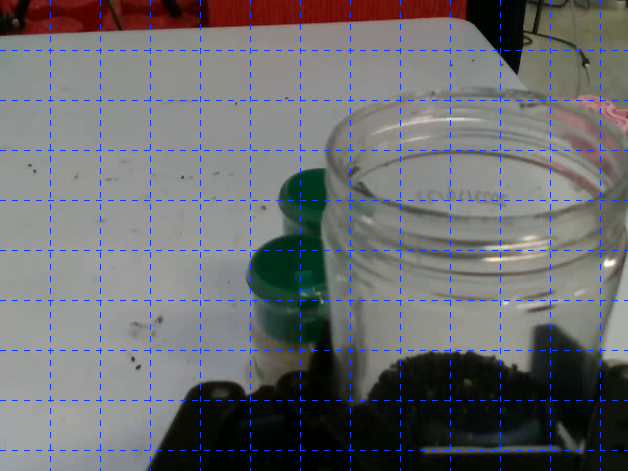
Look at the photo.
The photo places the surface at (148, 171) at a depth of 46 centimeters.
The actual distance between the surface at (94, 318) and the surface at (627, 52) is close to 207 centimeters.
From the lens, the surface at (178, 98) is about 55 centimeters away.
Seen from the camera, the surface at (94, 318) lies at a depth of 35 centimeters.
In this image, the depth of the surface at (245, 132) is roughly 50 centimeters.
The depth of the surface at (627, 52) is 200 centimeters.
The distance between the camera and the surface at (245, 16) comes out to 73 centimeters.
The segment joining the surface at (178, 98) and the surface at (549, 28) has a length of 193 centimeters.
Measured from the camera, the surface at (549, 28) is 215 centimeters away.
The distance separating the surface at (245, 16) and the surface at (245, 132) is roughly 28 centimeters.
